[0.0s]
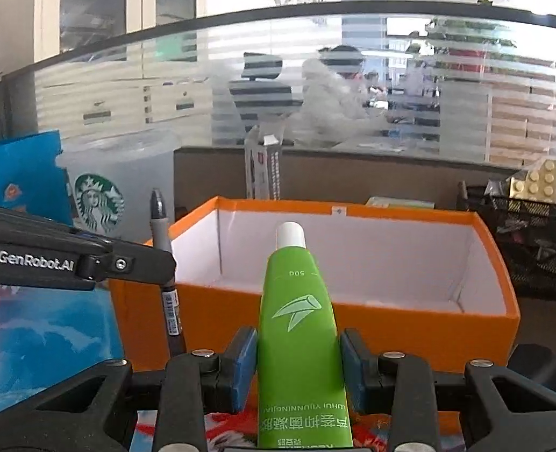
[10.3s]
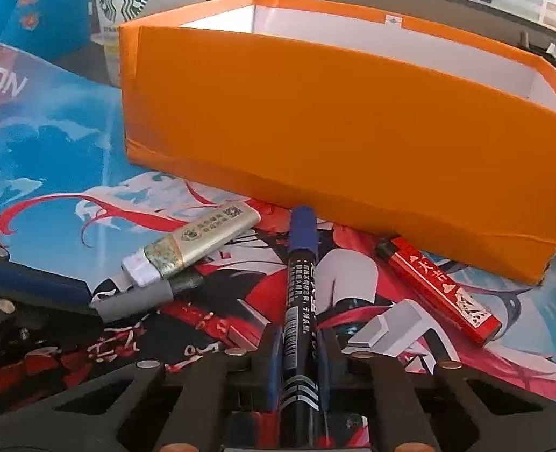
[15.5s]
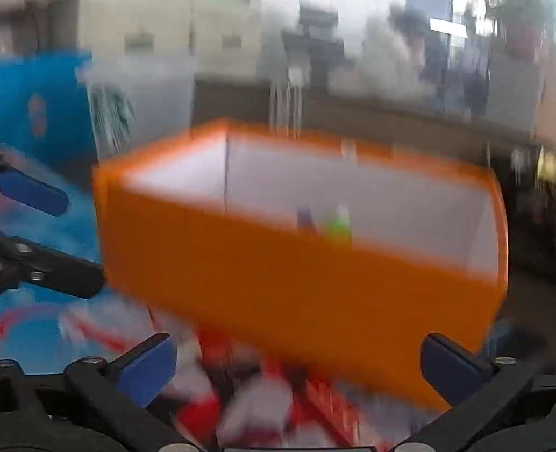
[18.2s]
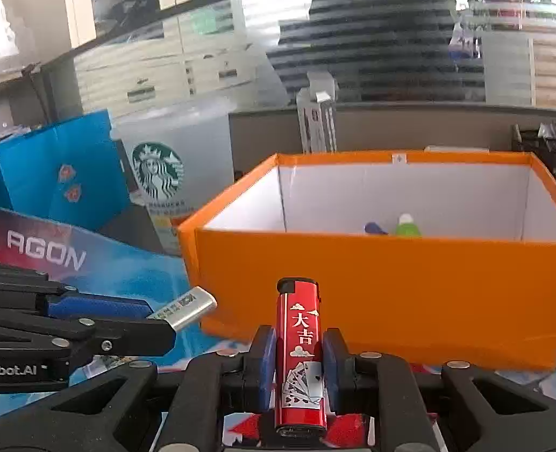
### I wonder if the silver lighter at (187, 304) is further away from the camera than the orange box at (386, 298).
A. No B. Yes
A.

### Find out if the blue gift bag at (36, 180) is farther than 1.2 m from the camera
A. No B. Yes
A.

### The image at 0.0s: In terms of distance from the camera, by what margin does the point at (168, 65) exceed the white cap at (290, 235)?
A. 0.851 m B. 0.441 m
B.

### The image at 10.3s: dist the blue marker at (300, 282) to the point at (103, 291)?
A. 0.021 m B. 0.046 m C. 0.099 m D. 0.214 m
C.

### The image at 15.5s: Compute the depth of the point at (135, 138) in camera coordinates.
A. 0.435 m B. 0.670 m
A.

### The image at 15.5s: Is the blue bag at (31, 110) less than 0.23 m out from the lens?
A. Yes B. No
B.

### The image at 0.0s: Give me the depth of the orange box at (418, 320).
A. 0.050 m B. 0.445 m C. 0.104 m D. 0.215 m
D.

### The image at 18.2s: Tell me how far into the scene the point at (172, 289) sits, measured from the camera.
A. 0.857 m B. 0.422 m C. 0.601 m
B.

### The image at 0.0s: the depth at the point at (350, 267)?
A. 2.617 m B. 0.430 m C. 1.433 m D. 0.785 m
B.

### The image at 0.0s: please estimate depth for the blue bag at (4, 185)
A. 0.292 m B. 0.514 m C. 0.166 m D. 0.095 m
B.

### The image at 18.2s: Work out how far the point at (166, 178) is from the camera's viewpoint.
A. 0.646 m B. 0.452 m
B.

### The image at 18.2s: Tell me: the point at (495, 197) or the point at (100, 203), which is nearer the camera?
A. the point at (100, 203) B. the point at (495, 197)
B.

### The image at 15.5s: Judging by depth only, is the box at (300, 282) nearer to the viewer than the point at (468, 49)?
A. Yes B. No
A.

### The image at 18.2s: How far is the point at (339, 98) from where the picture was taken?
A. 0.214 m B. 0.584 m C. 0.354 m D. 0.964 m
B.

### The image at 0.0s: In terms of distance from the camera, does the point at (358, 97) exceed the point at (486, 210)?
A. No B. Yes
B.

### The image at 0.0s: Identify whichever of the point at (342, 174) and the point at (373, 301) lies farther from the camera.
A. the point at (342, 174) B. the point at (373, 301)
A.

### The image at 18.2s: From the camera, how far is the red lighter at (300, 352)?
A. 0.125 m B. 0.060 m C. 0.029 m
A.

